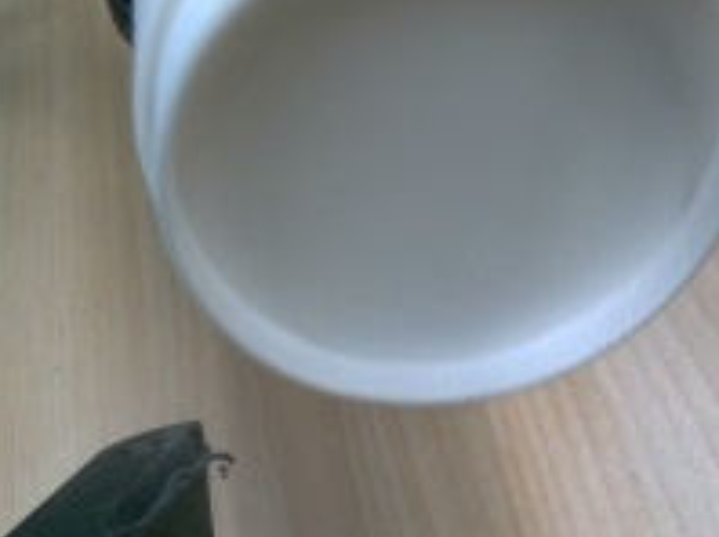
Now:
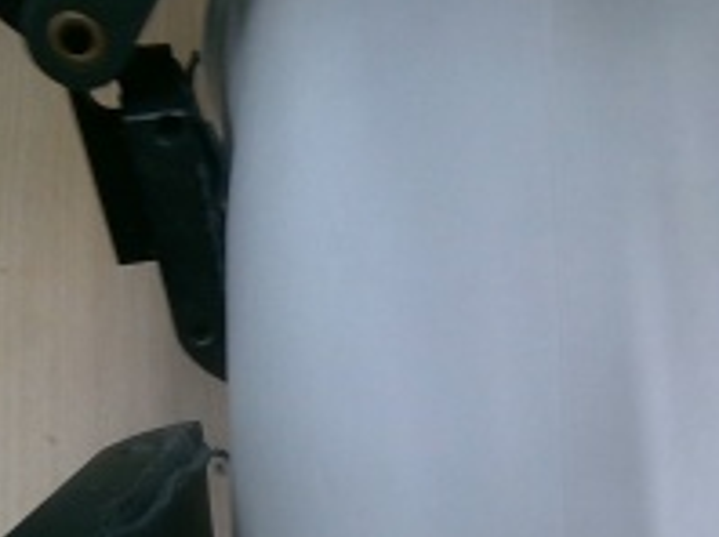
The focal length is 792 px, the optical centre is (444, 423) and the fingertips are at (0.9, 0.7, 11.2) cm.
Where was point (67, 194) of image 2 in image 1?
[105, 302]
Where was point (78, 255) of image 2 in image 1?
[117, 347]
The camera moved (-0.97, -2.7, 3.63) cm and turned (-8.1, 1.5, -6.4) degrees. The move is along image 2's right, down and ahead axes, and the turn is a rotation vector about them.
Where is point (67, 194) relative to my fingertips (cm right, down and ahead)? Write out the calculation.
Same point in image 1: (105, 302)
Lens distortion: small
With the camera's turn undone = (105, 302) rotated by (8.1, -1.5, 6.4) degrees = (90, 141)
Shift in y = 141 − 194 = -53 px
Pixels from centre = 141 − 423 = -282 px
Depth = (focal length × move down − pixels from centre × move ahead) / shift = (792 × (-2.7) − (-282) × 3.63) / (-53) = (-2138.4 − (-1023.66)) / (-53) = -1114.74 / (-53) = 21.0 cm
Right of the camera = (x − centre x) × depth / focal length = (67 − 444) × 21.0 / 792 = -10.0 cm
Down from the camera = (y − centre y) × depth / focal length = (194 − 423) × 21.0 / 792 = -6.1 cm
From the fingertips = (right, down, depth) − fingertips = (-10.0, -6.1, 21.0) − (0.9, 0.7, 11.2) = (-10.9, -6.8, 9.8) cm
Between the fingers? no
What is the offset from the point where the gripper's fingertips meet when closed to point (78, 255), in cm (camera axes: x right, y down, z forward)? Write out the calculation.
Same point in image 1: (117, 347)
Lens distortion: small
With the camera's turn undone = (117, 347) rotated by (8.1, -1.5, 6.4) degrees = (100, 191)
Shift in y = 191 − 255 = -64 px
Pixels from centre = 191 − 423 = -232 px
Depth = (focal length × move down − pixels from centre × move ahead) / shift = (792 × (-2.7) − (-232) × 3.63) / (-64) = (-2138.4 − (-842.16)) / (-64) = -1296.24 / (-64) = 20.3 cm
Right of the camera = (x − centre x) × depth / focal length = (78 − 444) × 20.3 / 792 = -9.4 cm
Down from the camera = (y − centre y) × depth / focal length = (255 − 423) × 20.3 / 792 = -4.3 cm
From the fingertips = (right, down, depth) − fingertips = (-9.4, -4.3, 20.3) − (0.9, 0.7, 11.2) = (-10.3, -5.0, 9.1) cm
Between the fingers? no
